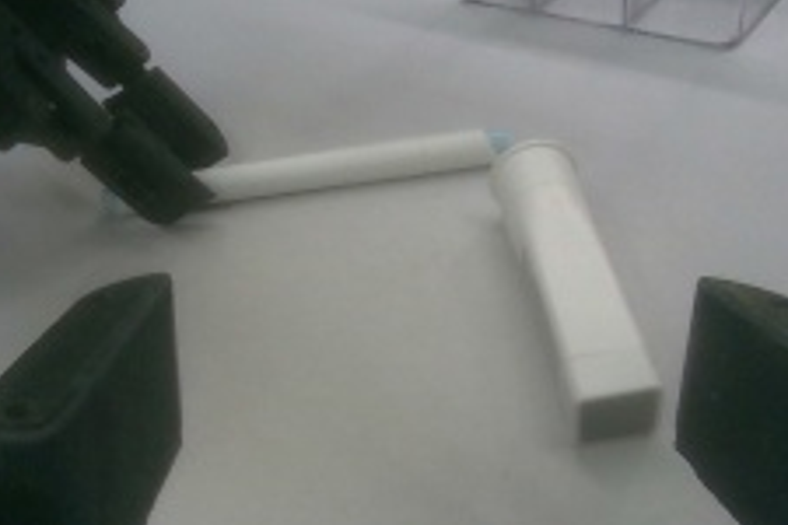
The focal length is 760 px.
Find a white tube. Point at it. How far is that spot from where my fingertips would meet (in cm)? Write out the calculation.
Where the fingertips would meet: pixel (420, 314), depth ≈ 11.2 cm
White tube: pixel (611, 383), depth ≈ 16.7 cm
Ahead = object depth - fingertip depth = 16.7 - 11.2 = 5.5 cm
Right of the fingertips ≈ 4.6 cm
Down from the fingertips ≈ 1.8 cm
Total distance = √(ahead² + right² + down²) = √(5.5² + 4.6² + 1.8²) = 7.4 cm
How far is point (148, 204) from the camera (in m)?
0.259
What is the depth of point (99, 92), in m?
0.328
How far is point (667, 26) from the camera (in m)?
0.293
